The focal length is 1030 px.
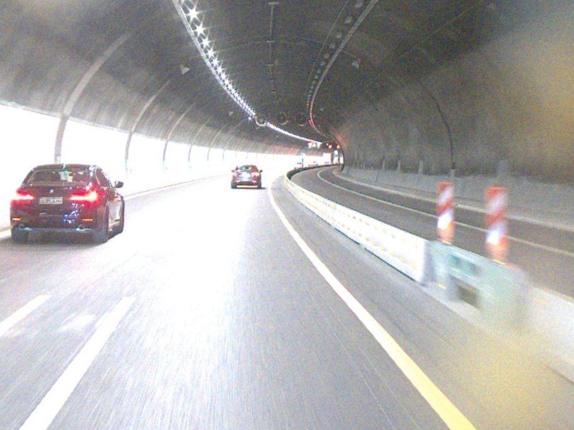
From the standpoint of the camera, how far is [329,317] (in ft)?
34.4

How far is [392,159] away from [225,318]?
207 feet

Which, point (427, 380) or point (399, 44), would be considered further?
point (399, 44)

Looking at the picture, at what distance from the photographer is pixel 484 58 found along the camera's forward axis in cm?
3592

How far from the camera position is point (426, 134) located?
55905mm

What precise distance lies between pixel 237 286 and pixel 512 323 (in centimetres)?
454

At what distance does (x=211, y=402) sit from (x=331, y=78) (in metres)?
67.5

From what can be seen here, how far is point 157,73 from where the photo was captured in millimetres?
51768

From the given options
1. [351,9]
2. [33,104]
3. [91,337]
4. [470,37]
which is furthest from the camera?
[351,9]

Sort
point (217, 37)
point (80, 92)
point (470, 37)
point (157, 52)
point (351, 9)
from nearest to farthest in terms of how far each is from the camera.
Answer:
point (470, 37), point (80, 92), point (351, 9), point (157, 52), point (217, 37)

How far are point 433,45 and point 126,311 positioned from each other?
3161 centimetres

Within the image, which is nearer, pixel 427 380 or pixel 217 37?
pixel 427 380

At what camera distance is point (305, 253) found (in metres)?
17.8

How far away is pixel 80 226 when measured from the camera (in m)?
17.8

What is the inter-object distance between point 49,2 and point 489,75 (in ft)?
56.6

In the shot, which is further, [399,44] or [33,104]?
[399,44]

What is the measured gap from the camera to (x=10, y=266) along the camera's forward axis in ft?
49.6

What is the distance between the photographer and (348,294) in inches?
485

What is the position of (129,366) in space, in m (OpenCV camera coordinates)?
(-1.21, 1.11, 7.86)

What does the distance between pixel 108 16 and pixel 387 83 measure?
2679 centimetres

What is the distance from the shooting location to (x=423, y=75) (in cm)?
4696

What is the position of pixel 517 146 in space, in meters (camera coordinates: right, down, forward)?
(8.27, -2.37, 37.17)

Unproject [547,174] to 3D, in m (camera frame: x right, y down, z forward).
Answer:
(8.37, -1.26, 33.39)
